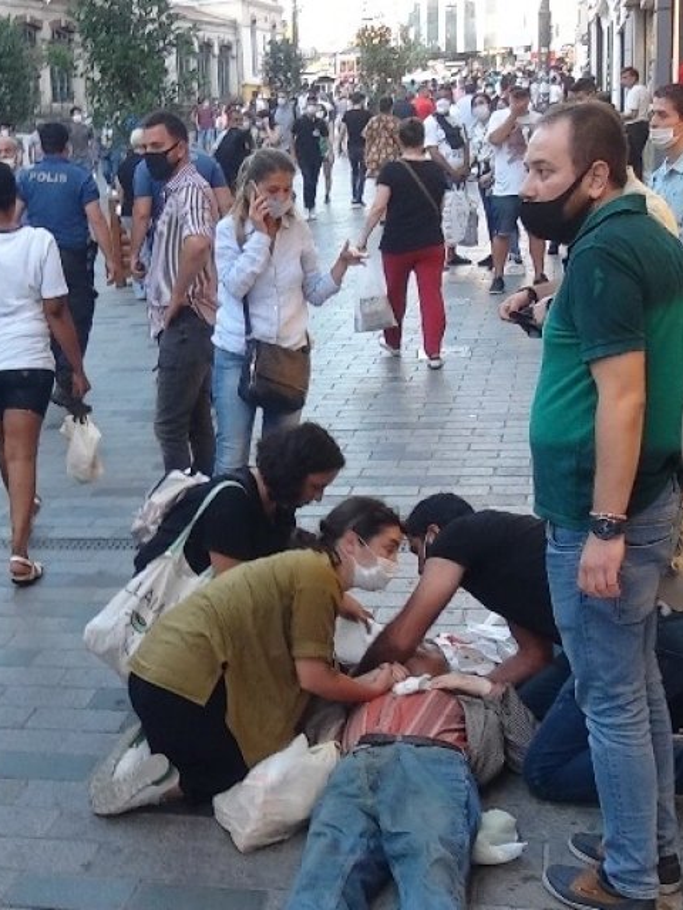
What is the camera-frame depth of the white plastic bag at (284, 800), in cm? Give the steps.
Opposite edges: (229, 836), (338, 749)
True span parallel to the image plane ≈ 34.6 cm
Span in the image = √((338 - 229)² + (836 - 749)²) = 139 px
Focal length ≈ 1560 px
Depth = focal length · true span / span in the image = 1560 · 34.6 / 139 = 388.3 cm
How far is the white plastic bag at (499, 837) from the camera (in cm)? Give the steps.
Opposite edges: (497, 808), (497, 866)
True span parallel to the image plane ≈ 13.9 cm
Span in the image = 866 - 808 = 58 px
Depth = focal length · true span / span in the image = 1560 · 13.9 / 58 = 373.9 cm
